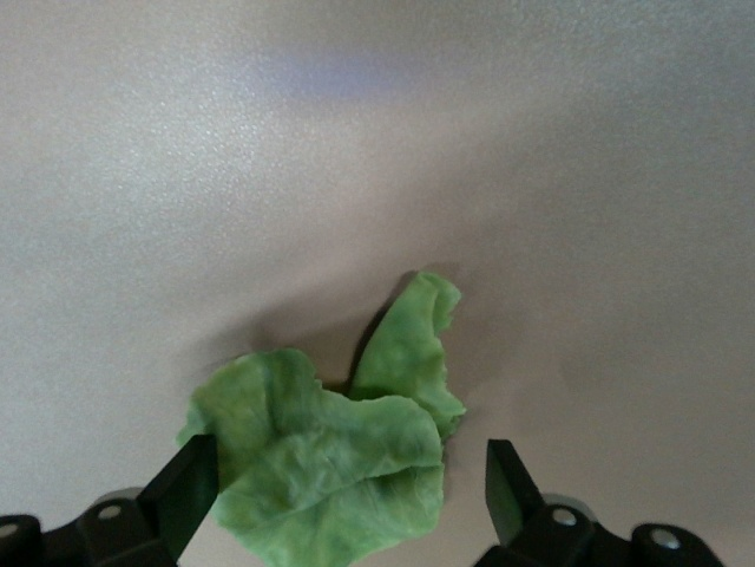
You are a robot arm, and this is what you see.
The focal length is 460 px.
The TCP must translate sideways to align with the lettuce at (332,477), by 5mm left.
